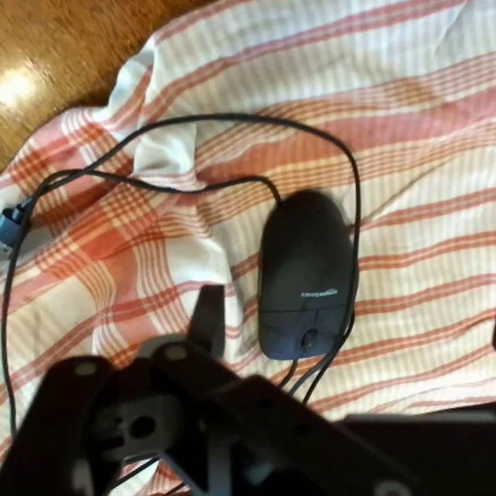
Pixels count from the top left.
### What's the computer mouse at pixel x=304, y=298's width?
approximately 5.2 cm

### What's the span of the computer mouse at pixel x=304, y=298 along its longest direction?
approximately 10.4 cm

